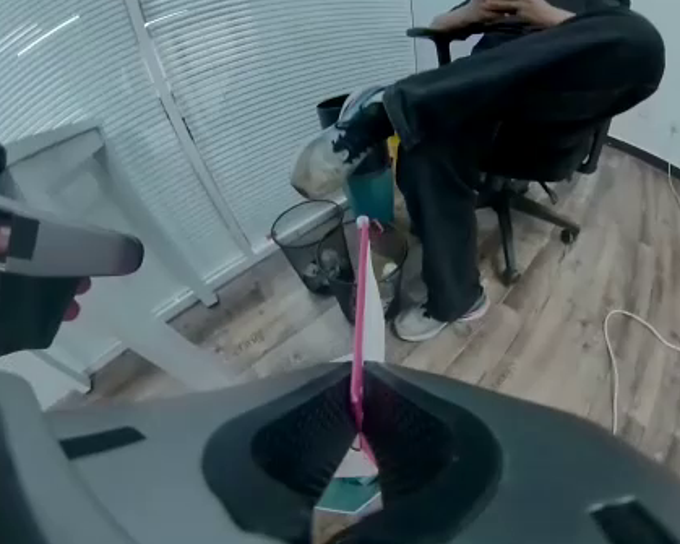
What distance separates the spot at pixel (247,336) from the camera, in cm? About 81.5 cm from the camera.
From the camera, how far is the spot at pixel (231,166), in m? The camera is 0.786 m from the spot at pixel (231,166).
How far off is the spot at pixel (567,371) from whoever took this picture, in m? I'd estimate 0.491 m.
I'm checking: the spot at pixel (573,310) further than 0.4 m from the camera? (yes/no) yes
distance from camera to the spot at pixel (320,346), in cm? About 74.2 cm from the camera.
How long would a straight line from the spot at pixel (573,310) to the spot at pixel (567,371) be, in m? They're about 0.210 m apart.
